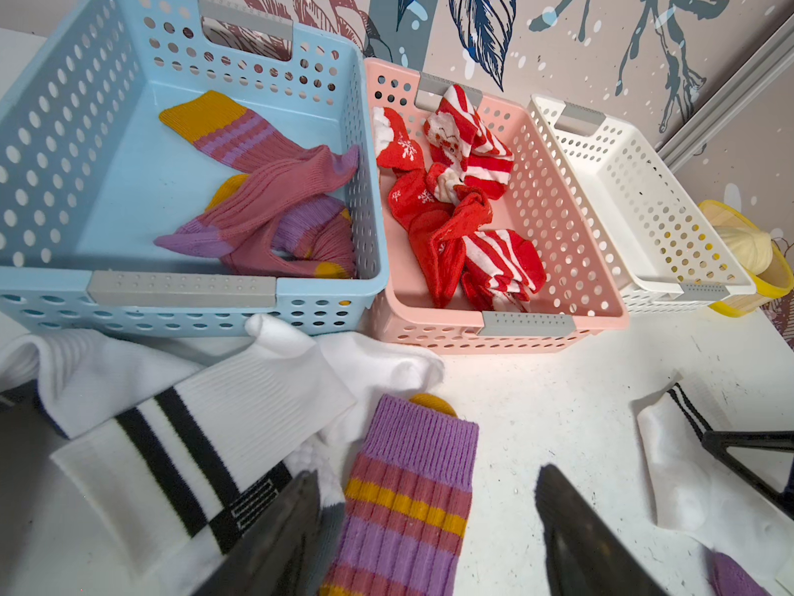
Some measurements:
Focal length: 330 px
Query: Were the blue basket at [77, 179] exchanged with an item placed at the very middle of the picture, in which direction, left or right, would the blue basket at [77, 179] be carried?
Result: Right.
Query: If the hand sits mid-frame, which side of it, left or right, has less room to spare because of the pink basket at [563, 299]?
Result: Right.
